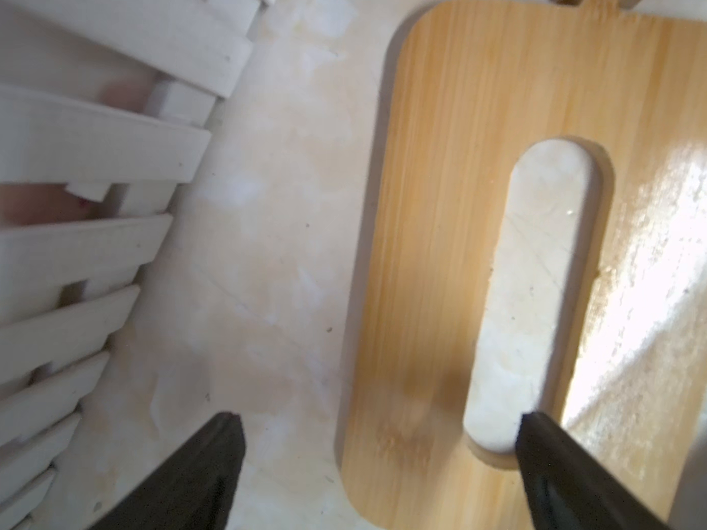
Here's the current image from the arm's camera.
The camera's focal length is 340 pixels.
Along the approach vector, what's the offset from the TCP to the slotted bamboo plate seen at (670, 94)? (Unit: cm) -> Approx. 4.5 cm.
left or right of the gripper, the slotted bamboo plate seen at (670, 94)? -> The answer is right.
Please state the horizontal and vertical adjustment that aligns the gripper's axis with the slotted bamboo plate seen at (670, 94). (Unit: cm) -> You'd move 8.6 cm to the right and 7.9 cm up.
